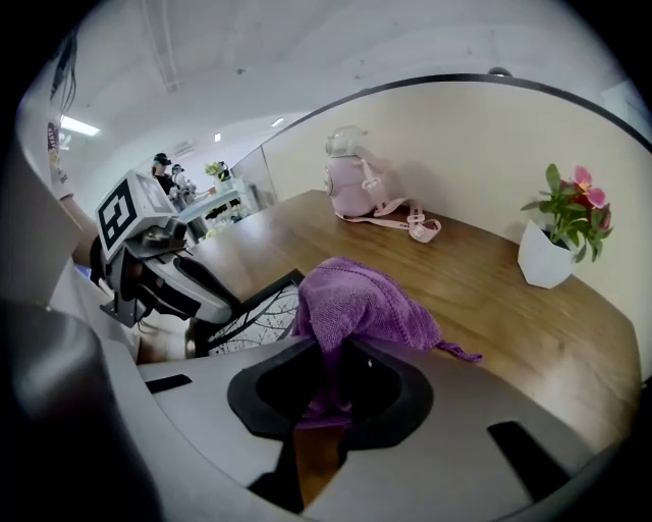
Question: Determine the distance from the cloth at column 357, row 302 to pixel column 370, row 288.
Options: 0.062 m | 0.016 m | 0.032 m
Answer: 0.016 m

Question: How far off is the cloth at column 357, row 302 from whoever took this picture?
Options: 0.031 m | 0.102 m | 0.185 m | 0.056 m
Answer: 0.102 m

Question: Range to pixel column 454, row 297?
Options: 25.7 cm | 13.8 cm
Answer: 13.8 cm

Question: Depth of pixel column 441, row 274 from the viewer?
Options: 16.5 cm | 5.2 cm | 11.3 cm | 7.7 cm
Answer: 16.5 cm

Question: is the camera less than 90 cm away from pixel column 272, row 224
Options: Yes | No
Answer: Yes

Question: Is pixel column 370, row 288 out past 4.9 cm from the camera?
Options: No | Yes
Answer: Yes

